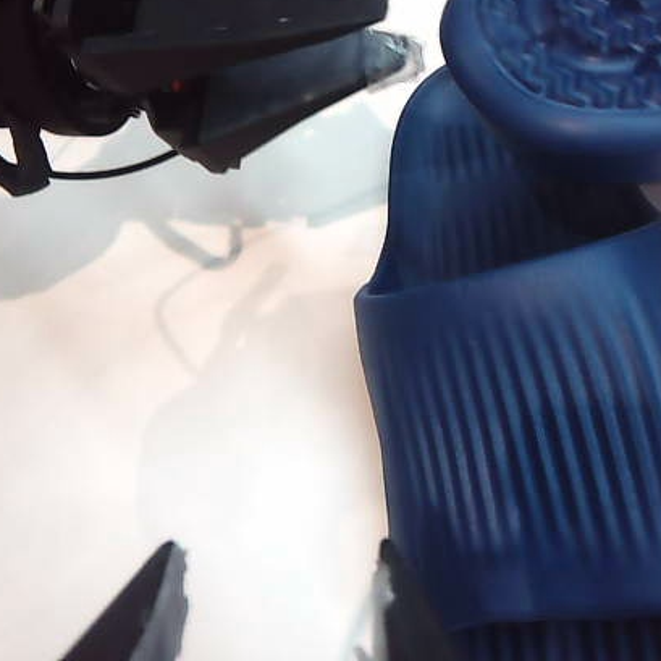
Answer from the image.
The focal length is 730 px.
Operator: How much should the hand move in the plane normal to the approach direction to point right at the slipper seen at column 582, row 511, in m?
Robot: Shift 0.065 meters right and 0.064 meters down.
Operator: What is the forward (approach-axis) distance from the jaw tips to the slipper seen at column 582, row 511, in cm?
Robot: Approximately 6.4 centimeters.
